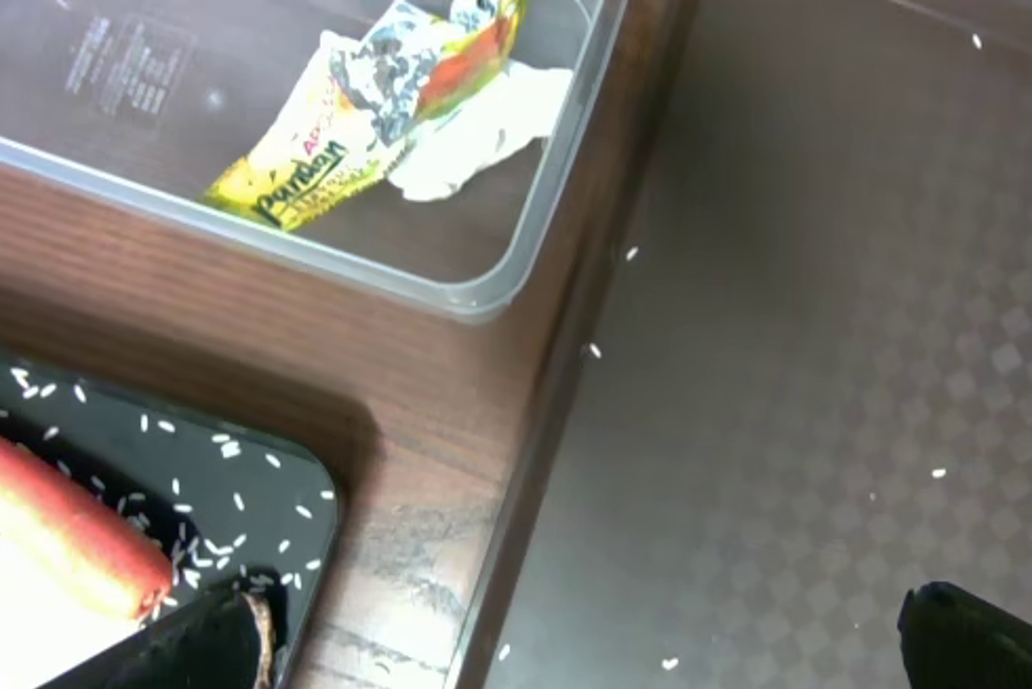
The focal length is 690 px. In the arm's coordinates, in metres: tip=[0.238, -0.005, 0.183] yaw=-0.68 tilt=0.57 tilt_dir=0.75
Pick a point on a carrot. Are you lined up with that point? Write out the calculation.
Carrot: at (68, 534)
Where the gripper would land: (537, 509)
Gap right in the picture ≈ -0.169 m
Gap up in the picture ≈ -0.007 m
Picture right, in the arm's axes = (cos(yaw), sin(yaw)) = (cos(-0.68), sin(-0.68)) = (0.778, -0.629)
Picture up, in the arm's axes = (-sin(yaw), cos(yaw)) = (0.629, 0.778)
Move = gap right × picture right + gap up × picture up = -0.169 × (0.778, -0.629) + (-0.007) × (0.629, 0.778) = (-0.136, 0.101) m
New position = tip + move = (0.238, -0.005) + (-0.136, 0.101) = (0.102, 0.096) m
Length of the move = √((-0.136)² + 0.101²) = 0.169 m
Lined up (within 0.02 m)? 0.169 ≥ 0.02, so no
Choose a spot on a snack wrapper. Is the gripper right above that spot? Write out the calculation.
Snack wrapper: at (382, 83)
Where the gripper would land: (537, 509)
Gap right in the picture ≈ -0.063 m
Gap up in the picture ≈ 0.162 m
Picture right, in the arm's axes = (cos(yaw), sin(yaw)) = (cos(-0.68), sin(-0.68)) = (0.778, -0.629)
Picture up, in the arm's axes = (-sin(yaw), cos(yaw)) = (0.629, 0.778)
Move = gap right × picture right + gap up × picture up = -0.063 × (0.778, -0.629) + 0.162 × (0.629, 0.778) = (0.053, 0.166) m
New position = tip + move = (0.238, -0.005) + (0.053, 0.166) = (0.291, 0.161) m
Length of the move = √(0.053² + 0.166²) = 0.174 m
Lined up (within 0.02 m)? 0.174 ≥ 0.02, so no
